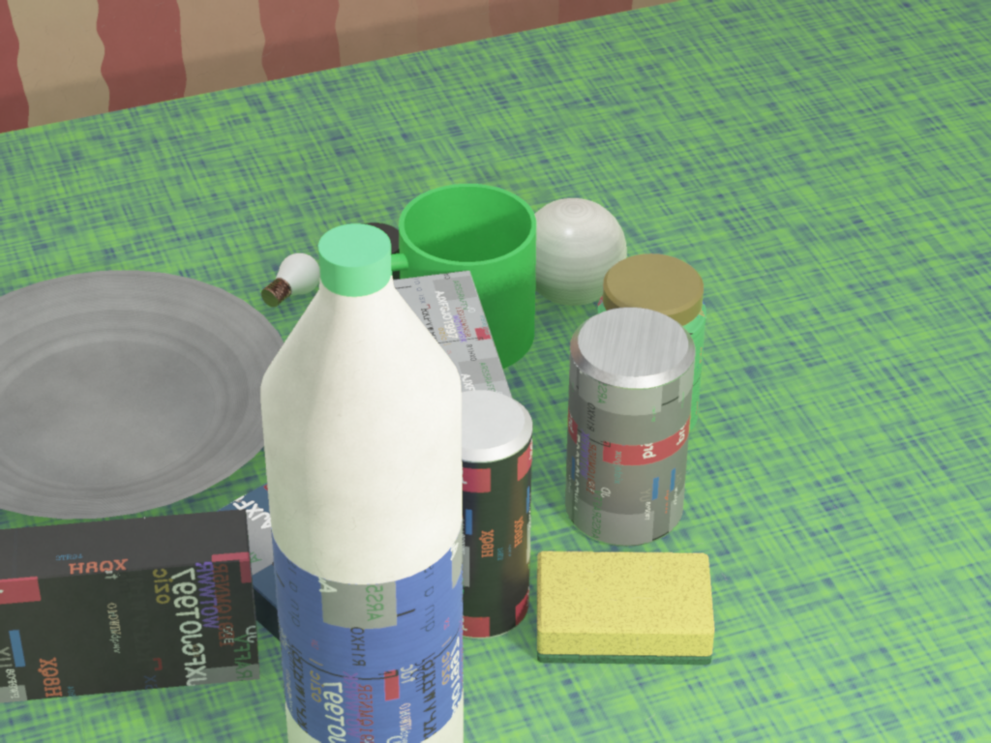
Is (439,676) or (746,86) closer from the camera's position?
(439,676)

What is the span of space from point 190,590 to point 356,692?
11.8 centimetres

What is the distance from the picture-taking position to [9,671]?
3.817 ft

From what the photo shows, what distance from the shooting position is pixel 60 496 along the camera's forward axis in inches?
50.39

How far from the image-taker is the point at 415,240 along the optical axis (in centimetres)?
139.0

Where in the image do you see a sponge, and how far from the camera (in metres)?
[624,609], 1.195 metres

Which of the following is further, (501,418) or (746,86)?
(746,86)

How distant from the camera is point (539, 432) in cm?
134.0

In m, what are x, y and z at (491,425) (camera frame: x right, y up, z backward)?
(-0.002, -0.027, -1.142)

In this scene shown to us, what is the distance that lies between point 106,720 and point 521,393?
33.3 centimetres

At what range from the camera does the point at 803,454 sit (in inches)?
52.22

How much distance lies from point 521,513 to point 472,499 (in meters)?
0.033

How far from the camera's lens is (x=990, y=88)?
1.622 meters

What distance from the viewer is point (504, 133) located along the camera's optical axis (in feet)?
5.171

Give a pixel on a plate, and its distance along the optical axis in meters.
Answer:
(126, 392), 1.360 meters

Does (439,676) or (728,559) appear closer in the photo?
(439,676)

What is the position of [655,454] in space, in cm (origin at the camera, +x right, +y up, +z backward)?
(8.5, -4.4, -122.2)

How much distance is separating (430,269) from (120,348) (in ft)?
0.662

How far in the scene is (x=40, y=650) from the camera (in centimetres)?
115.6
